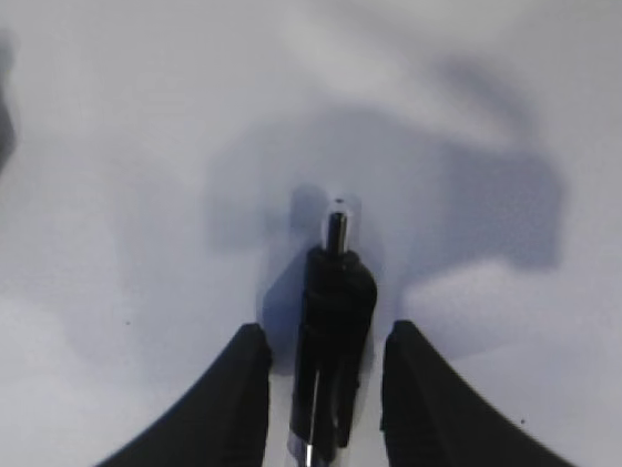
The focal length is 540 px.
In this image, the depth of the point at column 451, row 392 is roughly 87 millimetres.
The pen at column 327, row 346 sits 117 millimetres from the camera.
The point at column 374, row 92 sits 109 millimetres from the camera.
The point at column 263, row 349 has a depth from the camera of 104 millimetres.
